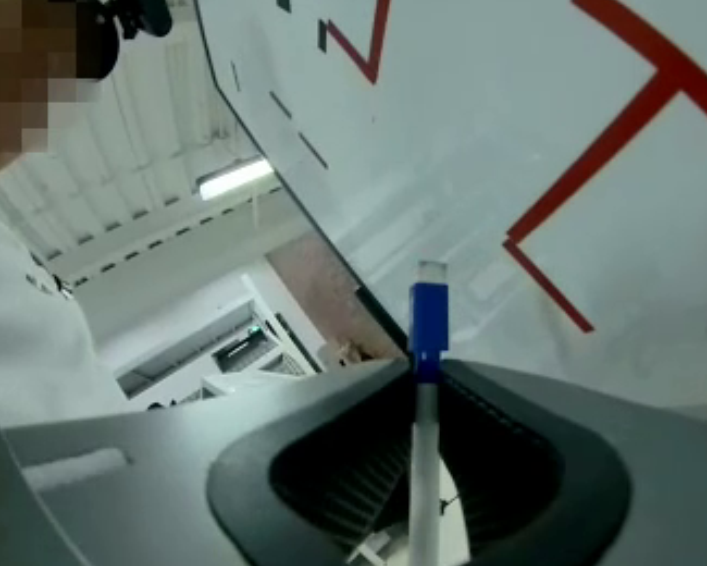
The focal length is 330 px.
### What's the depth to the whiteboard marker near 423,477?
~0.12m.

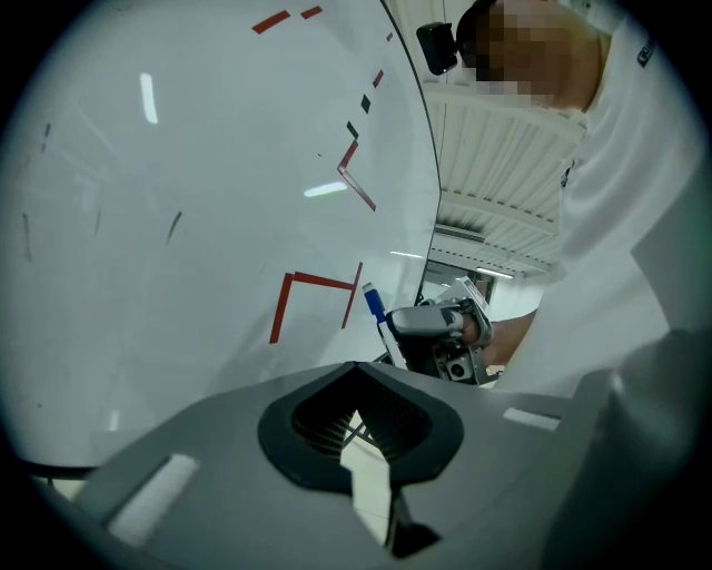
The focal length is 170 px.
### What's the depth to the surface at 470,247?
~3.36m.

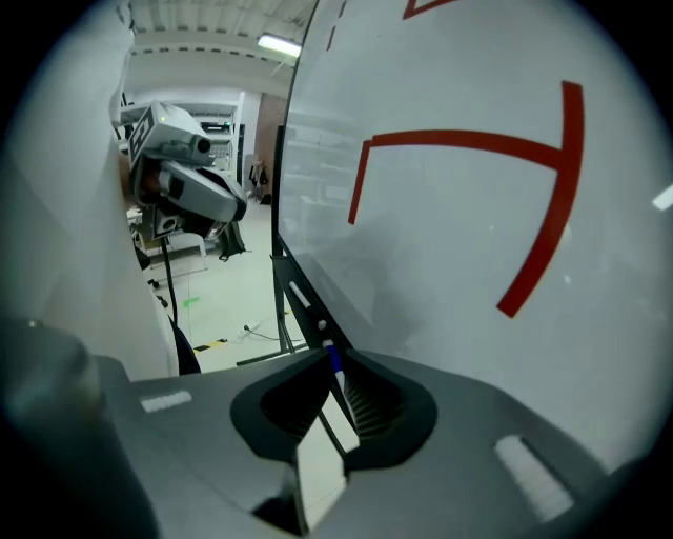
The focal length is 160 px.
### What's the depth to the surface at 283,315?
~0.67m.

